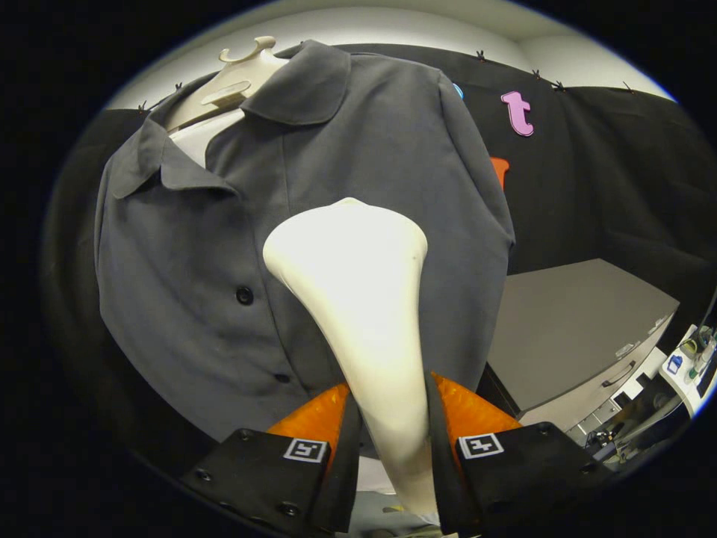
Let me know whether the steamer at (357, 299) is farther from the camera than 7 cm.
Yes
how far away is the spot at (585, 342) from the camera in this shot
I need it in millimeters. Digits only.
209
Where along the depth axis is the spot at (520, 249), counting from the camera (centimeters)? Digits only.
97
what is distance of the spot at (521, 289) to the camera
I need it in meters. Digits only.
0.38
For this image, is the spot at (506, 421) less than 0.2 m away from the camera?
Yes
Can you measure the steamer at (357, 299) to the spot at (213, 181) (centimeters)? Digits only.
14
